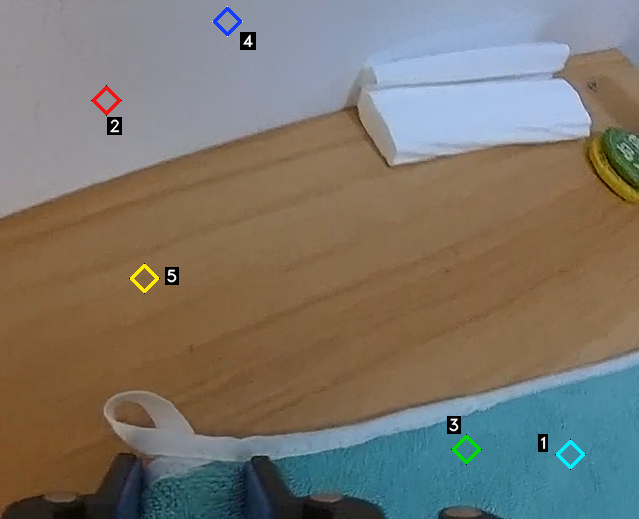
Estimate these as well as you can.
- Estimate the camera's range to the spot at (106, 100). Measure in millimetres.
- about 198mm
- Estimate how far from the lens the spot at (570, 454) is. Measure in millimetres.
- about 191mm
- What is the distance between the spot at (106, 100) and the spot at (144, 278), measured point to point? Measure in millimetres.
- about 62mm
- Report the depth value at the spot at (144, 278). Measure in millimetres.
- about 197mm
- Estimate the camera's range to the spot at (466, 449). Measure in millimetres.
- about 184mm
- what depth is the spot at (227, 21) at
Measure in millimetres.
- about 206mm
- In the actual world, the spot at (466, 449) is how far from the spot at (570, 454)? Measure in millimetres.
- about 41mm
